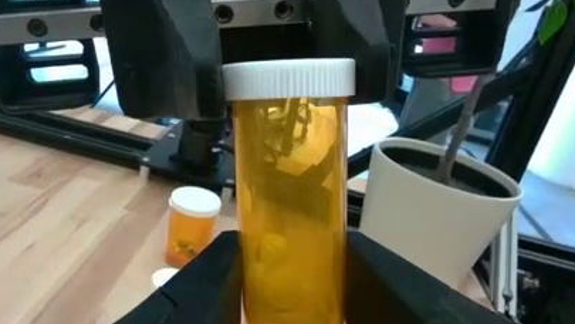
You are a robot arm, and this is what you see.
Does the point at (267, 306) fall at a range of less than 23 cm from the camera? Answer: Yes
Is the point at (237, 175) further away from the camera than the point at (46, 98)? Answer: No
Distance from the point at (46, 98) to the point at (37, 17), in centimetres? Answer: Approximately 3.0 cm
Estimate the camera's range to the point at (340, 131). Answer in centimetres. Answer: Approximately 9.5 cm
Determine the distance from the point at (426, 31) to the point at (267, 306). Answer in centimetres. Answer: Approximately 13.0 cm
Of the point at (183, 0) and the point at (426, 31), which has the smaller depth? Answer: The point at (183, 0)
